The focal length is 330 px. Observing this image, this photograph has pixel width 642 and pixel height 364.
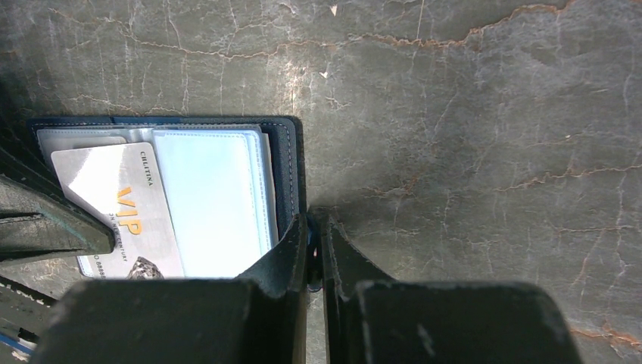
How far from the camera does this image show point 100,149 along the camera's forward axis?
0.554ft

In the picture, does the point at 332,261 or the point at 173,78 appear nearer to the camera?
the point at 332,261

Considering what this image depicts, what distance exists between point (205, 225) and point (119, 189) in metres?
0.05

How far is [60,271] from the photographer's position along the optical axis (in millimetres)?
229

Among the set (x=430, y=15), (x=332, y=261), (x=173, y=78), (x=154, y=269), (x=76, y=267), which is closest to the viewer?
(x=332, y=261)

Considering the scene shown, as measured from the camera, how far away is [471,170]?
5.02 inches

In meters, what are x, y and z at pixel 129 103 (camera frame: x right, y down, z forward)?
(-0.097, -0.041, 0.166)

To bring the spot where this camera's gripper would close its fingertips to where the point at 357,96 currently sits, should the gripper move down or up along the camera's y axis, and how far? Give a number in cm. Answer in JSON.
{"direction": "up", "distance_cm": 5.1}

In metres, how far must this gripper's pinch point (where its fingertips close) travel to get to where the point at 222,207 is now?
0.05

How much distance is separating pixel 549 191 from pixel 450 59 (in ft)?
0.20

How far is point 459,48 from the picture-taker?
0.381 ft

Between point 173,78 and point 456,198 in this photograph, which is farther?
point 173,78

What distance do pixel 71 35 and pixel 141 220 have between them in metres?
0.10

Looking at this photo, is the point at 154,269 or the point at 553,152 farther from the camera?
the point at 154,269

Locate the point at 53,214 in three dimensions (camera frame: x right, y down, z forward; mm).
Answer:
(-140, 17, 171)

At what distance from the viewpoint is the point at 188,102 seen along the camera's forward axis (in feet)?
0.51

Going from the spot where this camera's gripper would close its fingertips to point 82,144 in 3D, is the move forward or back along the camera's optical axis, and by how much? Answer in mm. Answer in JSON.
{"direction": "forward", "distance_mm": 24}

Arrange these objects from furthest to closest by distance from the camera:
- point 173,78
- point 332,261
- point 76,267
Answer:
point 76,267 > point 173,78 > point 332,261

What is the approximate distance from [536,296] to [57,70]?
0.23 metres

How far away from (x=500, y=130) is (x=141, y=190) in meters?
0.17

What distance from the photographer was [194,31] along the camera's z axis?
14.4 centimetres

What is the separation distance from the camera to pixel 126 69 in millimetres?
160

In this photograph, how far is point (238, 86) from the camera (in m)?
0.15

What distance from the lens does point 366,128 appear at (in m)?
0.14

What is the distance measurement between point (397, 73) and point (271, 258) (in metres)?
0.08

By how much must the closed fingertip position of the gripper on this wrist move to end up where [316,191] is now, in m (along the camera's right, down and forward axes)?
(0.000, -0.013, 0.001)

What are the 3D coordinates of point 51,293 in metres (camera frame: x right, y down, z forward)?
(-0.200, 0.082, 0.241)
